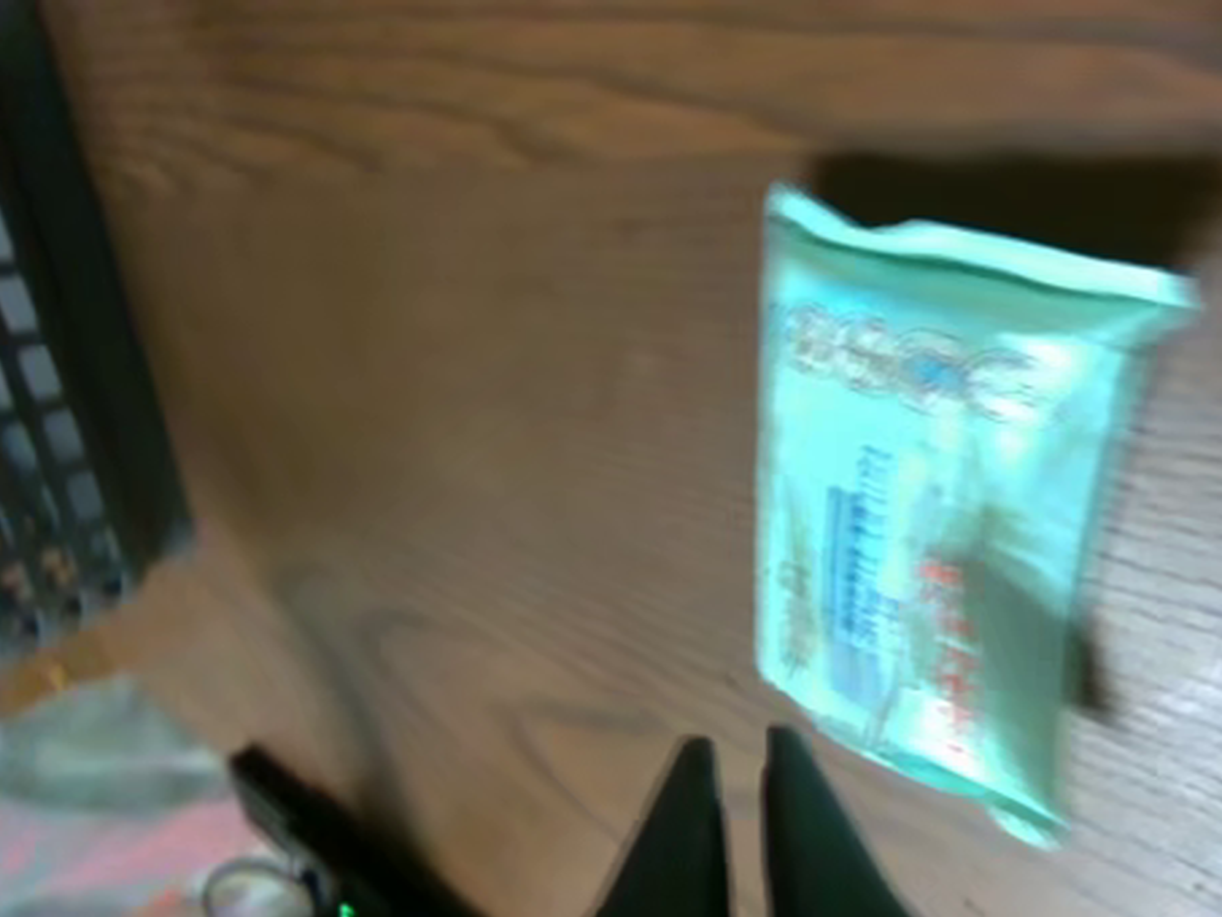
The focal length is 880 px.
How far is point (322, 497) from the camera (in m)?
0.41
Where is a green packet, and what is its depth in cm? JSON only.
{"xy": [956, 335], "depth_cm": 16.6}
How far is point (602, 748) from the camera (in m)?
0.33
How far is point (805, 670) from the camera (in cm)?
21.6
